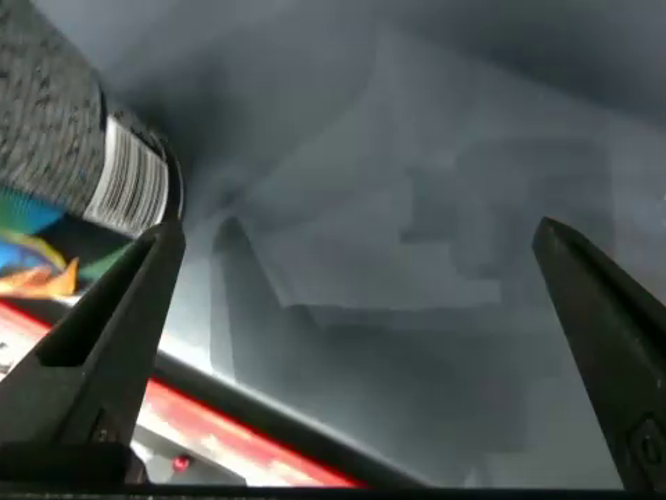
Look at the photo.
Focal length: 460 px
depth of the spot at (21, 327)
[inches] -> Approximately 6.0 in.
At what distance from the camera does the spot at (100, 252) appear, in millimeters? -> Roughly 137 mm from the viewpoint.
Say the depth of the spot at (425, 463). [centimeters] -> I'd estimate 13.8 cm.
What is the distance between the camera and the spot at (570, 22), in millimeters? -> It's 169 mm away.
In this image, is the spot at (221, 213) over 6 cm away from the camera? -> yes
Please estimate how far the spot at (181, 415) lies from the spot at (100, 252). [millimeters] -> ~59 mm
